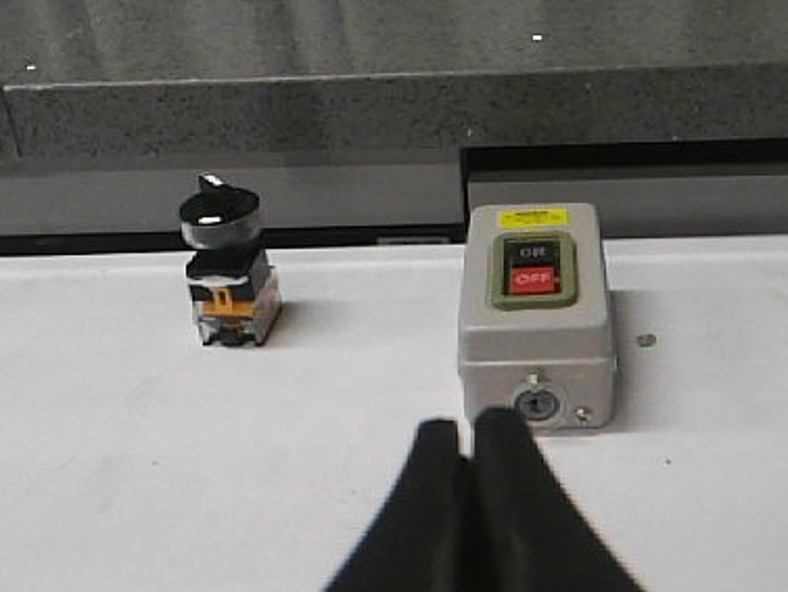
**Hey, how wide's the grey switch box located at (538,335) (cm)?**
approximately 5.5 cm

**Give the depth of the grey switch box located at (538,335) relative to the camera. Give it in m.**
approximately 0.374 m

